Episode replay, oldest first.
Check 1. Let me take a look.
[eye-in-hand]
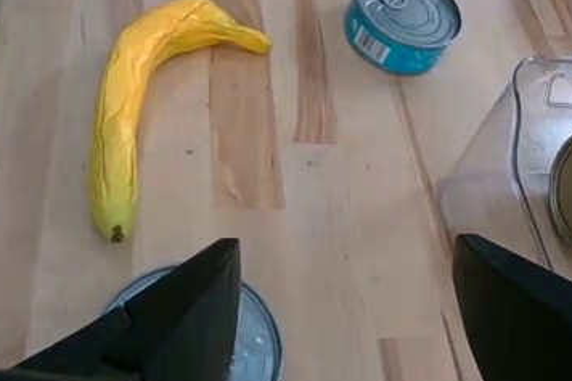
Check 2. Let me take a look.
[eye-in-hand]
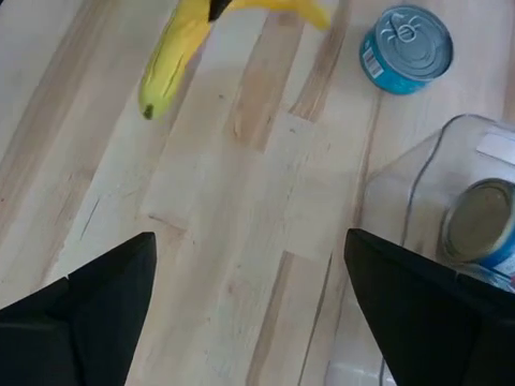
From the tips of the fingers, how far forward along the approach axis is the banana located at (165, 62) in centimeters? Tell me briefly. 15.1 cm more.
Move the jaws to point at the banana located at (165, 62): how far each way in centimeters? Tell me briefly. The offset is 5.1 cm to the left and 5.5 cm up.
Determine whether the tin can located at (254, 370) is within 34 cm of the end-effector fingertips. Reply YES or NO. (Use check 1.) YES
